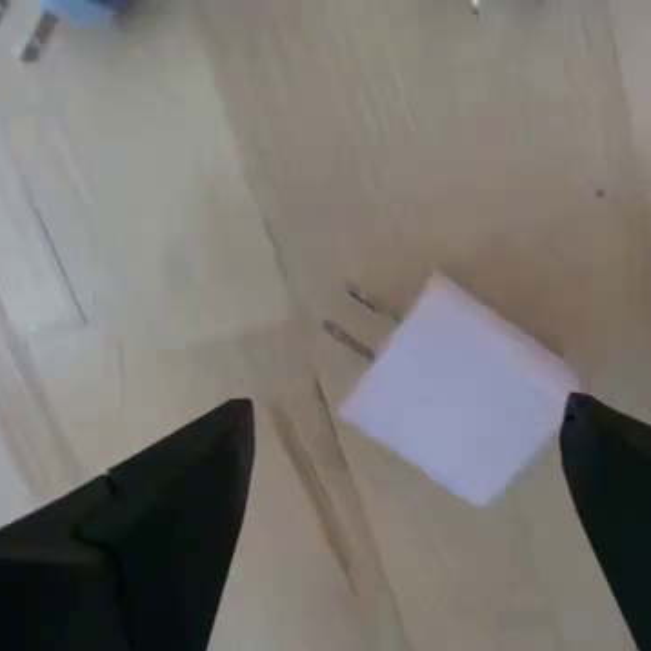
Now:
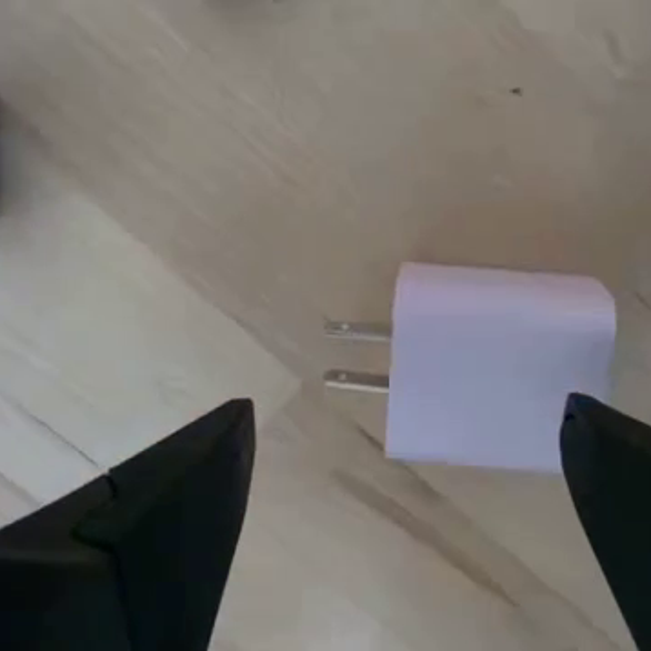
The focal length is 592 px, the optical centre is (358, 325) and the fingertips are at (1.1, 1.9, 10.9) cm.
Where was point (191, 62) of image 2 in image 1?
[373, 23]
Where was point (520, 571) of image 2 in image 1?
[374, 560]
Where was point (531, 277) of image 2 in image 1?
[527, 340]
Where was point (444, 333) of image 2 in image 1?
[449, 345]
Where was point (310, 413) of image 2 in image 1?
[283, 345]
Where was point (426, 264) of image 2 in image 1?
[451, 282]
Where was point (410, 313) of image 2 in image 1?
[423, 320]
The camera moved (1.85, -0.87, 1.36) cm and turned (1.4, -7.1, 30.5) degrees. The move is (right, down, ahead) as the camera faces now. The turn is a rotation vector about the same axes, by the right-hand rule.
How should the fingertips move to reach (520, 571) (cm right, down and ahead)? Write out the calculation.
In image 1: (374, 560)
Lens distortion: small
Corrected for the turn = (374, 560) rotated by (-1.4, 7.1, -30.5) degrees = (571, 520)
Parallax in x = 571 - 520 = 51 px
Pixels from centre = 571 - 358 = 213 px
Depth = (focal length · move right - pixels from centre · move ahead) / parallax = (592 · 1.85 - 213 · 1.36) / 51 = (1095.2 - 289.68) / 51 = 805.52 / 51 = 15.8 cm
Right of the camera = (x - centre x) · depth / focal length = (520 - 358) · 15.8 / 592 = 4.3 cm
Down from the camera = (y - centre y) · depth / focal length = (571 - 325) · 15.8 / 592 = 6.6 cm
Offset = (right, down, depth) - fingertips = (4.3, 6.6, 15.8) - (1.1, 1.9, 10.9) = (3.2, 4.7, 4.9) cm
If I closed now, would that point be between the fingertips? no
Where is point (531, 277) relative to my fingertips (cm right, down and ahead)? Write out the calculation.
In image 1: (527, 340)
Lens distortion: small
Corrected for the turn = (527, 340) rotated by (-1.4, 7.1, -30.5) degrees = (593, 244)
Parallax in x = 593 - 531 = 62 px
Pixels from centre = 593 - 358 = 235 px
Depth = (focal length · move right - pixels from centre · move ahead) / parallax = (592 · 1.85 - 235 · 1.36) / 62 = (1095.2 - 319.6) / 62 = 775.6 / 62 = 12.5 cm
Right of the camera = (x - centre x) · depth / focal length = (531 - 358) · 12.5 / 592 = 3.7 cm
Down from the camera = (y - centre y) · depth / focal length = (277 - 325) · 12.5 / 592 = -1.0 cm
Offset = (right, down, depth) - fingertips = (3.7, -1.0, 12.5) - (1.1, 1.9, 10.9) = (2.6, -2.9, 1.6) cm
If I closed now, would that point be between the fingertips? no
